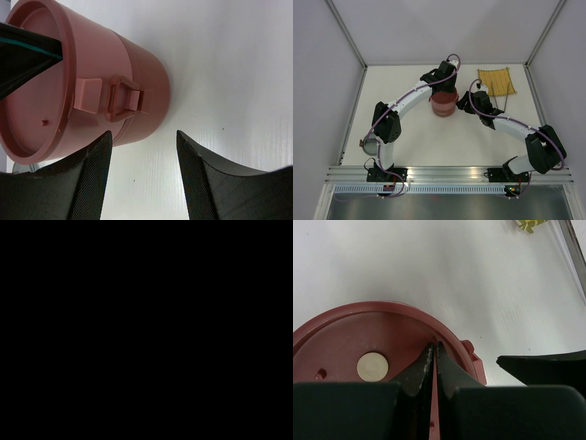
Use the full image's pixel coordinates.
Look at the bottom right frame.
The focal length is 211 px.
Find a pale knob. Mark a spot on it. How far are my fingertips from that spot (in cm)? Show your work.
Where the fingertips would meet: at (432, 346), depth ≈ 14.9 cm
Pale knob: at (372, 367), depth ≈ 14.4 cm
Ahead = object depth - fingertip depth = 14.4 - 14.9 = -0.5 cm
Right of the fingertips ≈ -4.1 cm
Down from the fingertips ≈ 1.4 cm
Distance = √(ahead² + right² + down²) = √((-0.5)² + (-4.1)² + 1.4²) = 4.4 cm
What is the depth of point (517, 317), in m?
0.33
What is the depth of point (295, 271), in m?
0.27
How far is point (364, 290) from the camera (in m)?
0.29
